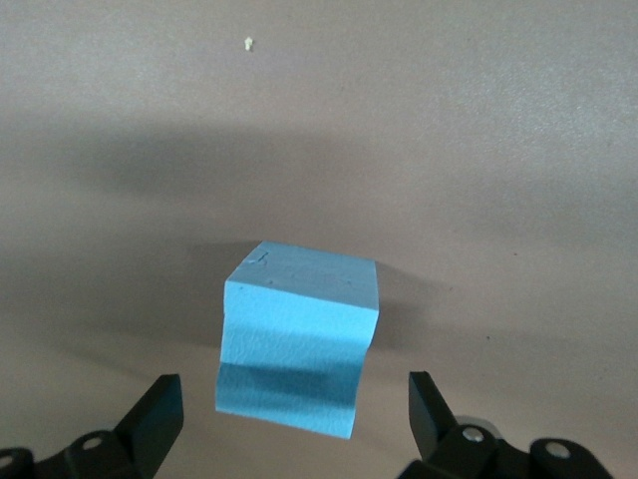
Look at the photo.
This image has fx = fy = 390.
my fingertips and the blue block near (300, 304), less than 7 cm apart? yes
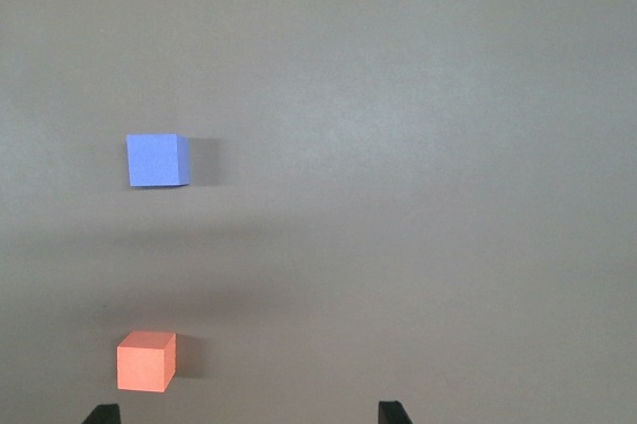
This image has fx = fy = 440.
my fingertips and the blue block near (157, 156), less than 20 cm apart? no
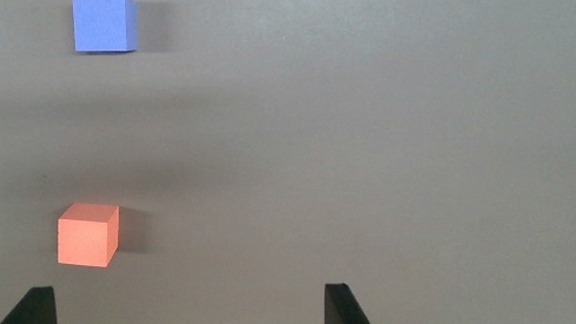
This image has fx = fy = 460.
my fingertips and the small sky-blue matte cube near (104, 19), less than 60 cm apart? yes
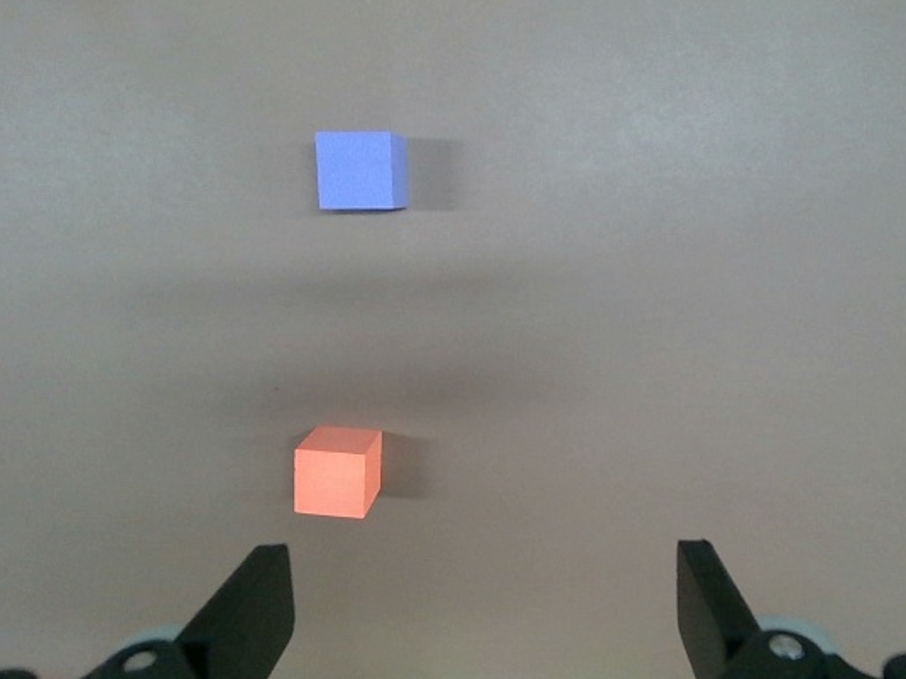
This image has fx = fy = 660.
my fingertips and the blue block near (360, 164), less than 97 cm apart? yes
